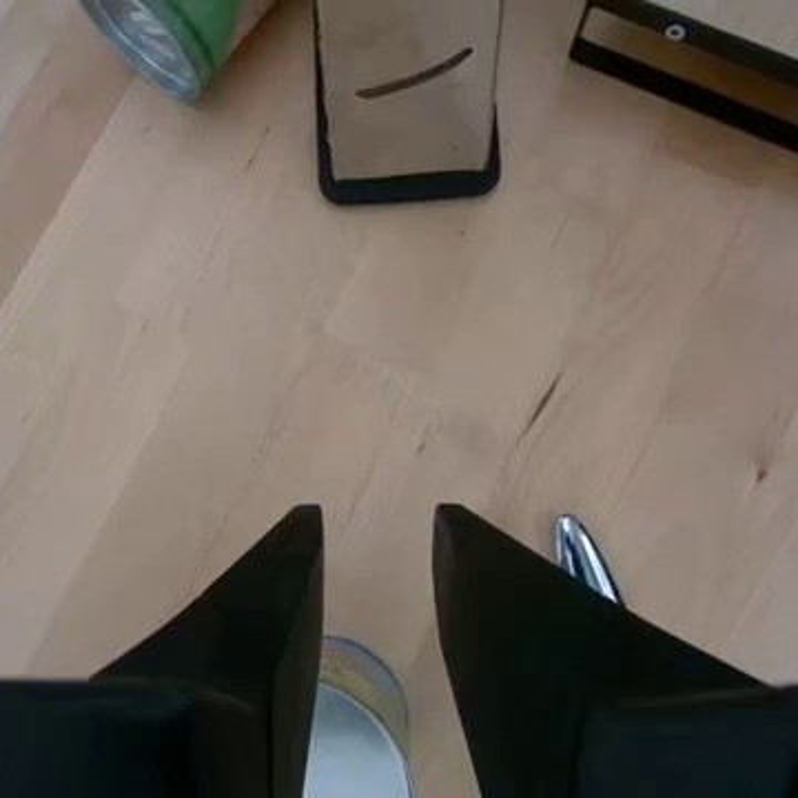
- If the hand keeps moving straight where it points, how far until the fingertips are level with the can @ (176,36)?
A. 149mm
B. 222mm
- B. 222mm
- How should I move — left/right, up/down — so the gripper aims at the can @ (176,36)?
A. left by 64mm, up by 97mm
B. left by 64mm, down by 97mm
C. right by 64mm, up by 97mm
D. right by 64mm, down by 97mm
- A. left by 64mm, up by 97mm
